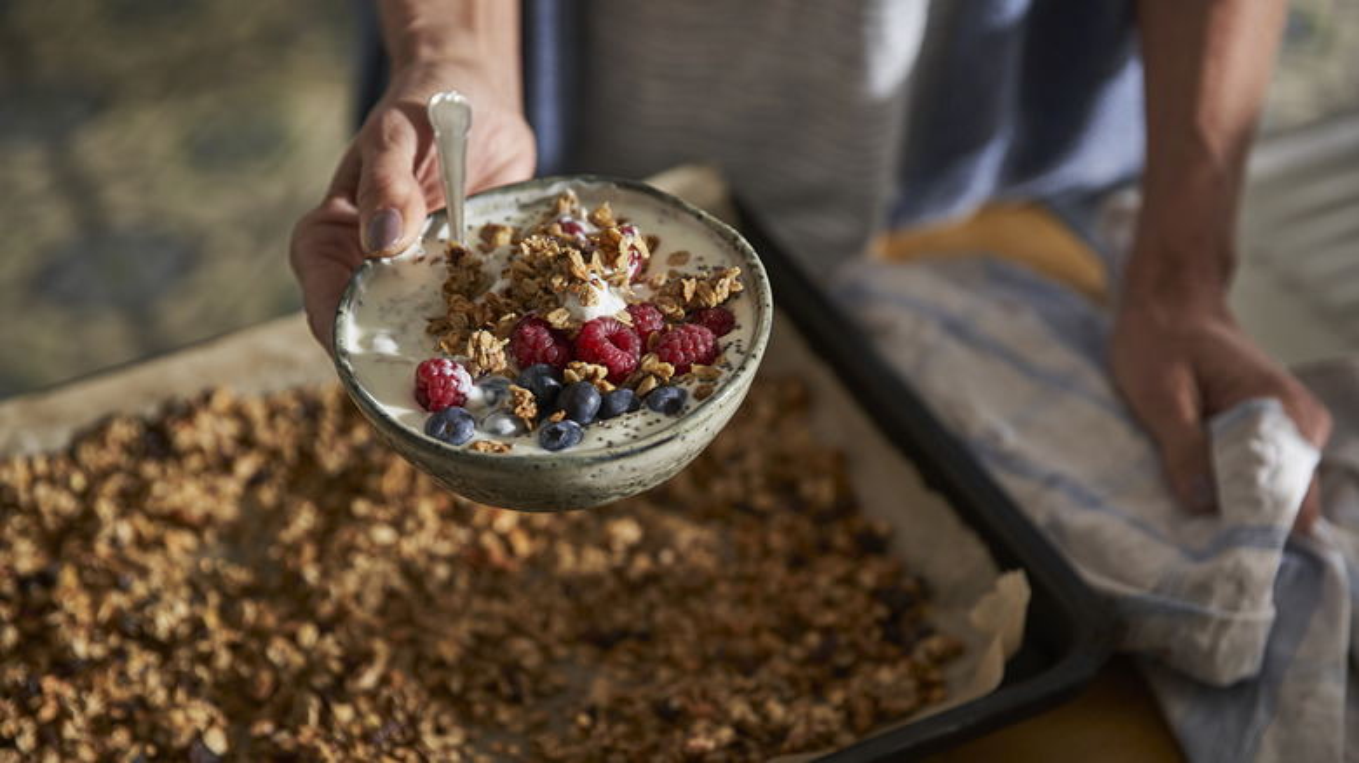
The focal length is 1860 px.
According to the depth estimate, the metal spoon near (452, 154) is 27 inches from the camera.
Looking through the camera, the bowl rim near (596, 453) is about 24 inches away.
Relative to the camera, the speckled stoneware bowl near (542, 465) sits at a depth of 24 inches.
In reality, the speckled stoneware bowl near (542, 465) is 6 inches wide.
